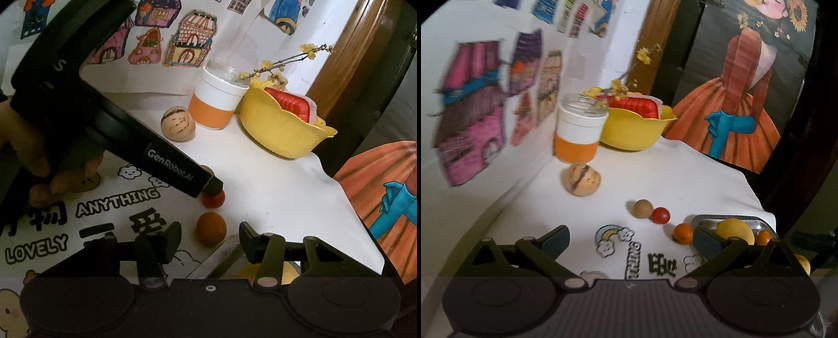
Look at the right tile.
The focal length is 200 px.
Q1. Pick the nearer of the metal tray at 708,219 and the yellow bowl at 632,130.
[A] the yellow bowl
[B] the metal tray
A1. [B]

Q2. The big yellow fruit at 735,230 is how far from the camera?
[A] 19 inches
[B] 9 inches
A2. [B]

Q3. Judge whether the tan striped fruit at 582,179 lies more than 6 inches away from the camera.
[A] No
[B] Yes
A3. [B]

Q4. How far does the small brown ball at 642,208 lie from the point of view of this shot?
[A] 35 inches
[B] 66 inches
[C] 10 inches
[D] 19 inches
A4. [C]

